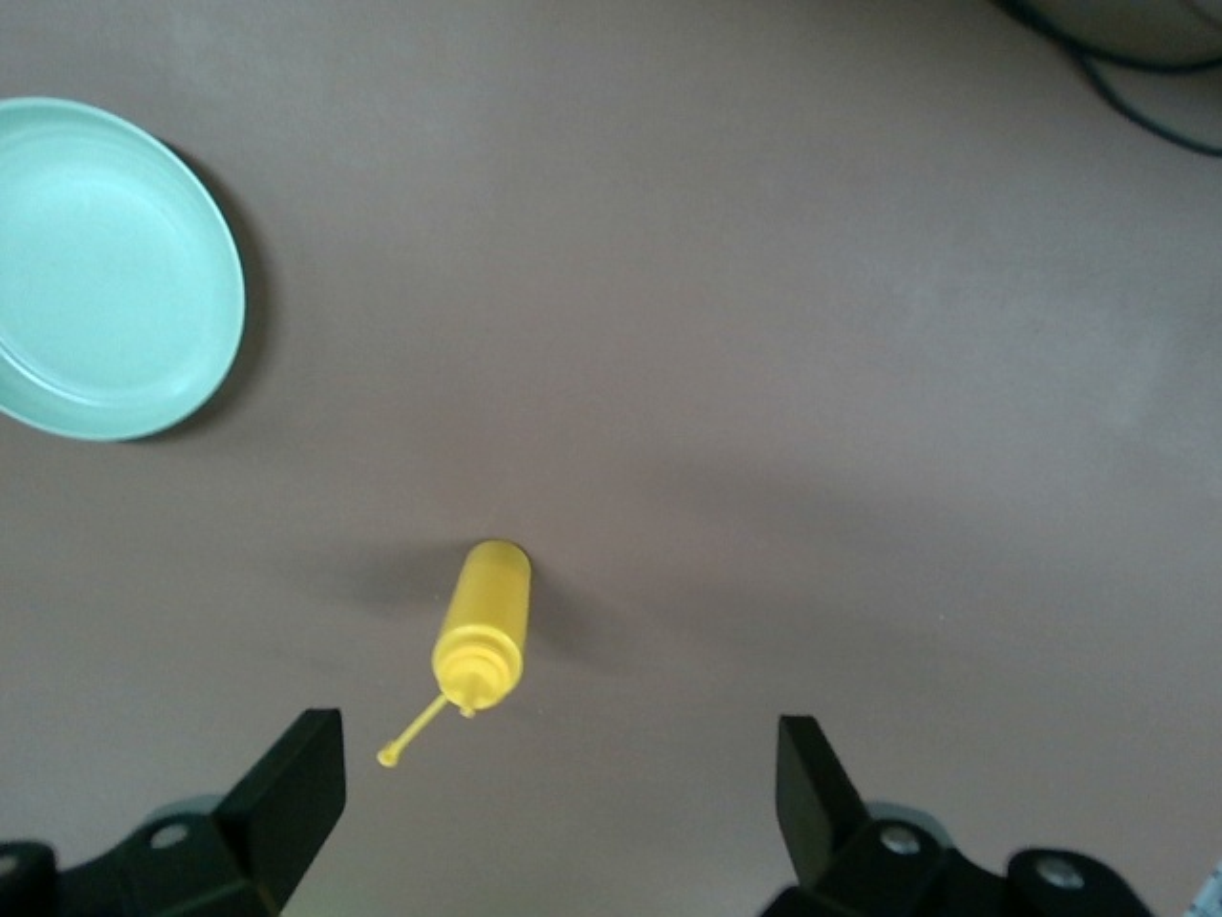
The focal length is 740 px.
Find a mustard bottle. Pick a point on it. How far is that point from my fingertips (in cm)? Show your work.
Where the fingertips would meet: pixel (566, 730), depth ≈ 16.4 cm
Mustard bottle: pixel (482, 623), depth ≈ 40.3 cm
Forward = object depth - fingertip depth = 40.3 - 16.4 = 23.9 cm
Right of the fingertips ≈ -6.2 cm
Down from the fingertips ≈ 2.9 cm
Straight-line distance = √(forward² + right² + down²) = √(23.9² + (-6.2)² + 2.9²) = 24.9 cm
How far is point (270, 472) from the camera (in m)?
0.508
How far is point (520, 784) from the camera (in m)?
0.579
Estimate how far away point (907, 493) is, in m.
0.532
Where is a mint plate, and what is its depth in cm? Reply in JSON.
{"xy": [107, 268], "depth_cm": 46.3}
